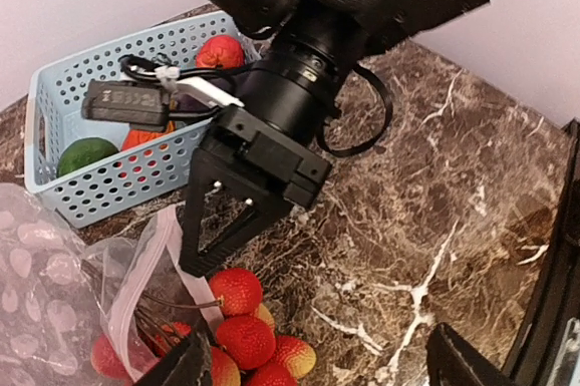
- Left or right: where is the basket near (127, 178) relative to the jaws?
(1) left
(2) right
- (1) left
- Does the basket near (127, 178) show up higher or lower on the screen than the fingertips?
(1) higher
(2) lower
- (1) higher
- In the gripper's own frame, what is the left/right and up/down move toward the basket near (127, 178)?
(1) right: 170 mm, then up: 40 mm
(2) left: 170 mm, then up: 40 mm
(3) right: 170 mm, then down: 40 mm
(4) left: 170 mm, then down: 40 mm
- (4) left: 170 mm, then down: 40 mm
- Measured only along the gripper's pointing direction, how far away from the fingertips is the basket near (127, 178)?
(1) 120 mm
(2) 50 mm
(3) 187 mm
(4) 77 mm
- (3) 187 mm
